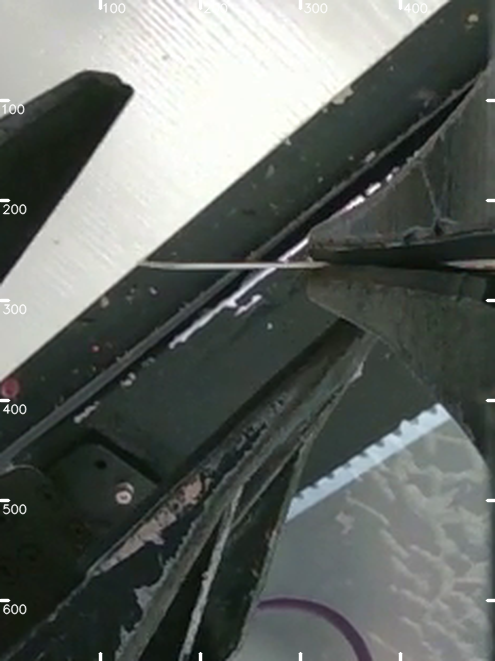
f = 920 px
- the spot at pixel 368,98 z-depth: 14 in
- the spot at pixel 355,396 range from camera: 18 in
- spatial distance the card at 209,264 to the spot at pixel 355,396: 4 in
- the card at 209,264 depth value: 16 in
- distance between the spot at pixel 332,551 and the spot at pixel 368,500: 2 in
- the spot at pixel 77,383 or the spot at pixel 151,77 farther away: The spot at pixel 77,383
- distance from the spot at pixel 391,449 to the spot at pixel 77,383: 6 in
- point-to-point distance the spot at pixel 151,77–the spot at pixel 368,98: 3 in
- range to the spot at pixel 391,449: 19 in
